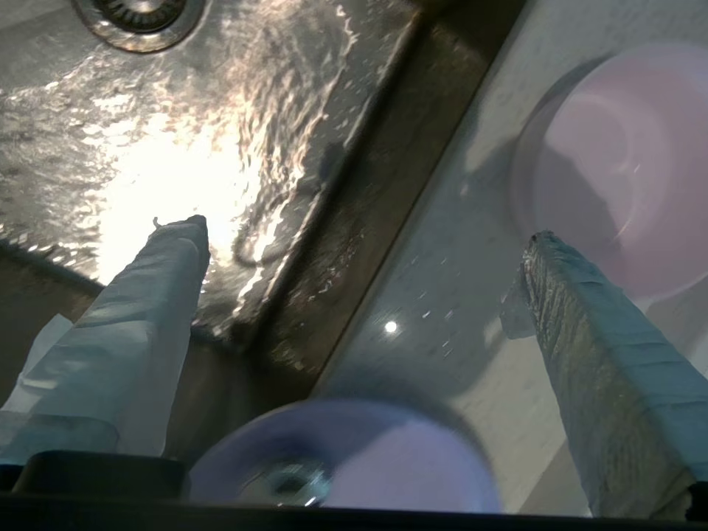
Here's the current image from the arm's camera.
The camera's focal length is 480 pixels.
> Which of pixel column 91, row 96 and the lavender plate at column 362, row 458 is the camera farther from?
pixel column 91, row 96
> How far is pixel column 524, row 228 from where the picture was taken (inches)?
10.8
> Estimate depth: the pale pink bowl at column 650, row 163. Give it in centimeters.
28.5
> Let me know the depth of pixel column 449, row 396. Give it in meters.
0.289
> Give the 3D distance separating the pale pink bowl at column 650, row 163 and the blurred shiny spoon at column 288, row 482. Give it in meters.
0.278
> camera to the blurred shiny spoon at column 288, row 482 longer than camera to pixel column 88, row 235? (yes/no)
no
